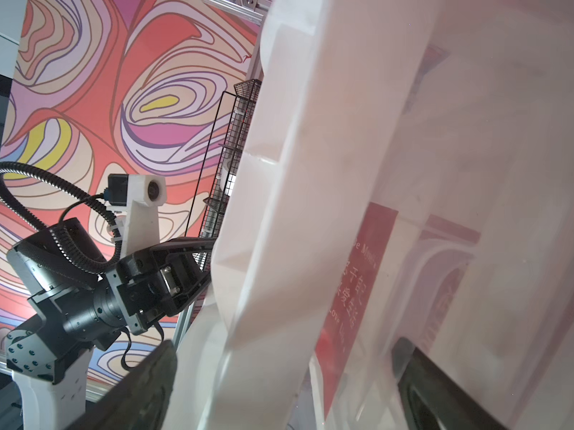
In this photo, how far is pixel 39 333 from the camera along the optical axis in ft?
0.880

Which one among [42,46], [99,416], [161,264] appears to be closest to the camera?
[99,416]

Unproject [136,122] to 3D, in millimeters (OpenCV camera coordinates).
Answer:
(-381, -218, 607)

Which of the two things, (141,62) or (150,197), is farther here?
(141,62)

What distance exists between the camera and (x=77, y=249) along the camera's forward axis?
0.825 feet

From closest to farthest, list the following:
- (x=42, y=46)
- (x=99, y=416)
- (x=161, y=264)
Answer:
(x=99, y=416), (x=161, y=264), (x=42, y=46)

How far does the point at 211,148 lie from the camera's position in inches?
24.08

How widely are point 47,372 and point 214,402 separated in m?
0.343

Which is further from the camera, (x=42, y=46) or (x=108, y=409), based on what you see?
(x=42, y=46)

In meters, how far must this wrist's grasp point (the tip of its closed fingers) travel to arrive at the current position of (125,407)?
0.053

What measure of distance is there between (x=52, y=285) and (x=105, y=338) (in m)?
0.089

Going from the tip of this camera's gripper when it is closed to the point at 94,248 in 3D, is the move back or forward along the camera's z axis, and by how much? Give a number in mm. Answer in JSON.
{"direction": "forward", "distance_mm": 173}

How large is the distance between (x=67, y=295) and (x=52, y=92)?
0.598m

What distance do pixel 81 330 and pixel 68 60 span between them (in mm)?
647

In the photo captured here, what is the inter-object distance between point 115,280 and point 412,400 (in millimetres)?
248

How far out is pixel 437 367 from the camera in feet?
0.245

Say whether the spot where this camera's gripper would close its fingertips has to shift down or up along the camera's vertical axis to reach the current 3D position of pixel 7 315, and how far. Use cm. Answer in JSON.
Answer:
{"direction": "down", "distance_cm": 20.3}

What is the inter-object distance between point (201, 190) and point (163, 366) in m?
0.574

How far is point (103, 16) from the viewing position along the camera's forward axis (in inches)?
22.87

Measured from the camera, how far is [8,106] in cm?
59.4

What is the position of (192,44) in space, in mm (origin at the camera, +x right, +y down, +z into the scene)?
(-233, -392, 594)

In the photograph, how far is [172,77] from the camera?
1.965 ft

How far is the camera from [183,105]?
0.605 m

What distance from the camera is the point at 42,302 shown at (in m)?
0.264

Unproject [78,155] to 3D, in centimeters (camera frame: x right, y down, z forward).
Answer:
(-52.9, -14.1, 61.0)

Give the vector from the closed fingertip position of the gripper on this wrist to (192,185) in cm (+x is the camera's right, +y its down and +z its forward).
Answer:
(-24.4, -12.3, 52.7)

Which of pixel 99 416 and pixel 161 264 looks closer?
pixel 99 416
